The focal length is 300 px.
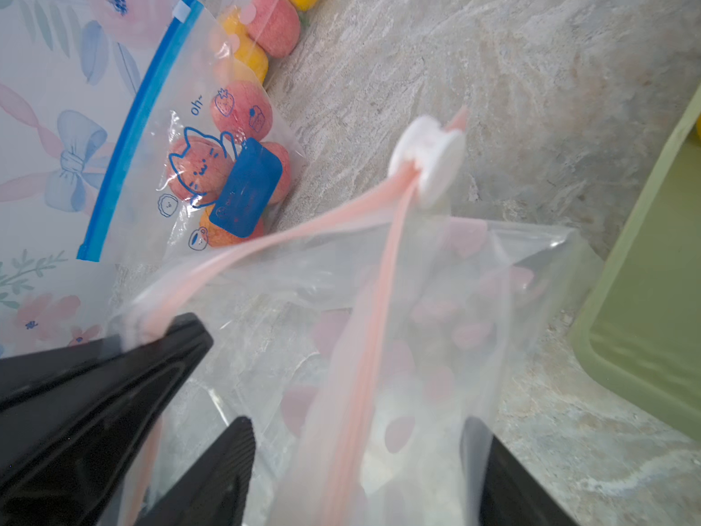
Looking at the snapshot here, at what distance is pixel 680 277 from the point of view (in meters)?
0.199

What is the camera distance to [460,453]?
3.72 inches

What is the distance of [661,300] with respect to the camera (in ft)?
0.661

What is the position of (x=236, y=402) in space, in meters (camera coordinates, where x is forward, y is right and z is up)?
(0.345, -0.127, -0.145)

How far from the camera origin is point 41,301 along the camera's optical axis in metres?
0.486

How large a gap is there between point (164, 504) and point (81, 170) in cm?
60.7

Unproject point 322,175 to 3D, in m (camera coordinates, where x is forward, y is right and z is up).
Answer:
(0.353, -0.032, 0.095)

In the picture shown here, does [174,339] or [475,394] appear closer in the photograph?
[174,339]

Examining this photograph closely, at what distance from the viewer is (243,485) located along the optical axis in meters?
0.089

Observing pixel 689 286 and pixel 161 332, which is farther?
pixel 689 286

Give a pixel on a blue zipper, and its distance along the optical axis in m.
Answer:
(132, 132), 0.267 m

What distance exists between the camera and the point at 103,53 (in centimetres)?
49.4

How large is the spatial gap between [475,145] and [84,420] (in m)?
0.310

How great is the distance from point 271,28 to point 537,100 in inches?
12.32

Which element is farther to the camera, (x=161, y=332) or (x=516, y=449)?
(x=516, y=449)

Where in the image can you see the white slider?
[430,160]

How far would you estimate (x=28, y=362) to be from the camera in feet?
0.306

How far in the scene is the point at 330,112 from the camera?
367 mm

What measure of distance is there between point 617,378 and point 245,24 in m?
0.472
